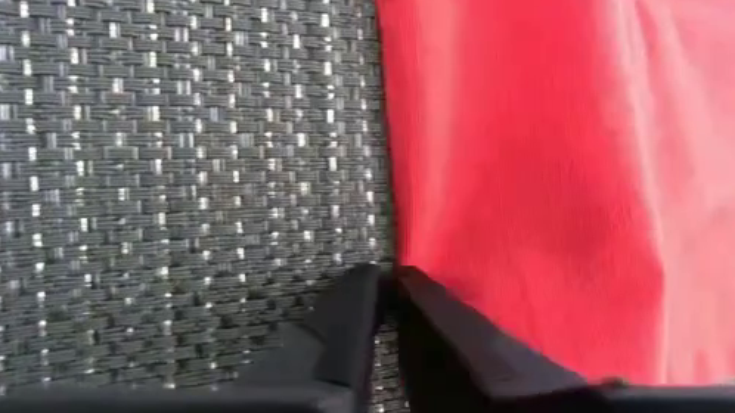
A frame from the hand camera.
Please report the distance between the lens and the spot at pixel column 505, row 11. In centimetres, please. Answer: approximately 11.6 centimetres
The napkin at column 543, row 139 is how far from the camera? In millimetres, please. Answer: approximately 119 millimetres
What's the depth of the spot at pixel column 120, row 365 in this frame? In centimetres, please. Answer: approximately 8.4 centimetres
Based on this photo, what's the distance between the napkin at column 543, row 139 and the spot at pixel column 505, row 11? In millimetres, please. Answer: approximately 32 millimetres
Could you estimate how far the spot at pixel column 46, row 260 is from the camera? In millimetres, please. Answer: approximately 80 millimetres
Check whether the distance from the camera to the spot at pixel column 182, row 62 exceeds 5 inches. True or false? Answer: false
